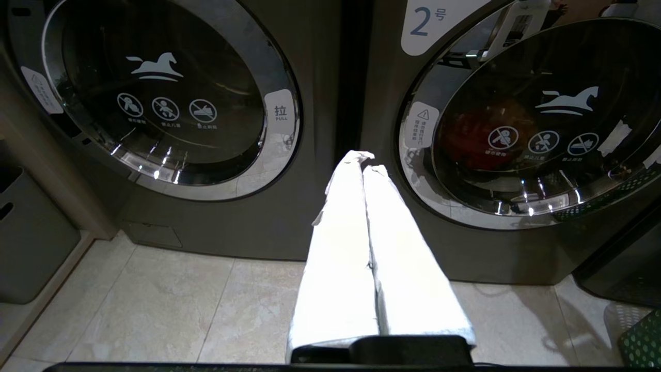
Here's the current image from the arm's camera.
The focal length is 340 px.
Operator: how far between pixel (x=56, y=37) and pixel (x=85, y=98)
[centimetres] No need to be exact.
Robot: 13
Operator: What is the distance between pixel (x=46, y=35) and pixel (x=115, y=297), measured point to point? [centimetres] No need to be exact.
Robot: 76
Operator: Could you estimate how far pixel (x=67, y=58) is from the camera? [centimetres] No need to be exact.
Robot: 63
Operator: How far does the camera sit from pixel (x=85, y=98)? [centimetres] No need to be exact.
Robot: 69
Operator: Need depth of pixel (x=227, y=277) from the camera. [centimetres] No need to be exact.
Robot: 108
